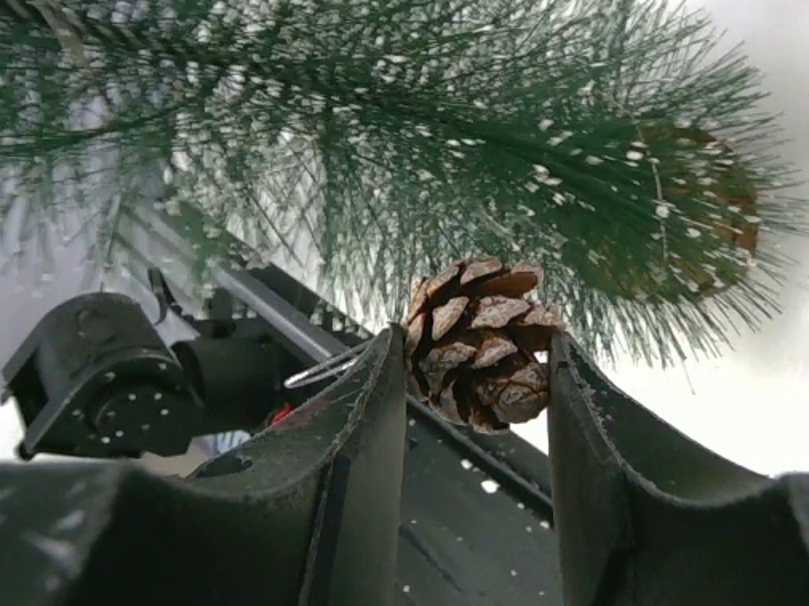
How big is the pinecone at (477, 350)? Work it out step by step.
Physical size ≈ 3.7 cm
Endpoints: (465, 423), (493, 258)
Size in the image = √((493 − 465)² + (423 − 258)²) = 167 px
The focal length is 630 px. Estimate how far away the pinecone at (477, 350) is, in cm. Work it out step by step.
Depth = focal length × physical size / size in the image = 630 × 3.7 / 167 = 14.0 cm
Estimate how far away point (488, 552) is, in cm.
31.9
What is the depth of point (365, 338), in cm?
39.3
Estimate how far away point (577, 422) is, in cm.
9.8
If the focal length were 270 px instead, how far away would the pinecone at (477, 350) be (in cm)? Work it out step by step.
Depth = focal length × physical size / size in the image = 270 × 3.7 / 167 = 6.0 cm
